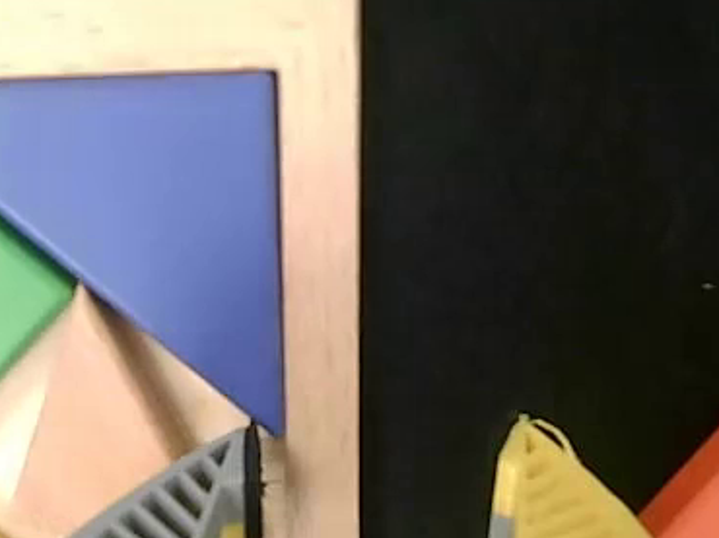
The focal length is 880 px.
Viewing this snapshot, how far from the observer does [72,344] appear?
117 millimetres

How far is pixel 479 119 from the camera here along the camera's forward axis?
120 millimetres

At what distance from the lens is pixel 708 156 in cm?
12.5

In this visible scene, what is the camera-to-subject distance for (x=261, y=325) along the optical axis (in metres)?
0.121

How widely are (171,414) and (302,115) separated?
0.154ft

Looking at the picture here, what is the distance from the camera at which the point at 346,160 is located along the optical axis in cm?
11.5

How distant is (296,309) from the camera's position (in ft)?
0.392

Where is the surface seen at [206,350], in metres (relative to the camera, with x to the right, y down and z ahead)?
(-0.021, 0.011, 0.120)

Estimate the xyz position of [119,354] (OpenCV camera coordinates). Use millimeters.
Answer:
(-33, 12, 119)

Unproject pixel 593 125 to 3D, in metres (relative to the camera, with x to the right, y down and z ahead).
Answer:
(0.031, -0.019, 0.122)

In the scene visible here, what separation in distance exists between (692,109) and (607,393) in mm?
41

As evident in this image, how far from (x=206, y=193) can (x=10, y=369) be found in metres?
0.038

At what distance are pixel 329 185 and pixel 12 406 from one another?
0.055 m

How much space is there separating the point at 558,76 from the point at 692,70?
18mm

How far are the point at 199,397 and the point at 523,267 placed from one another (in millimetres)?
49

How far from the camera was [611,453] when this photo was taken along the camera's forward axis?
134 millimetres

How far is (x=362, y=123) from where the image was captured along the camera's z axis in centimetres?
11.7

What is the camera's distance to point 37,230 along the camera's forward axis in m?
0.113
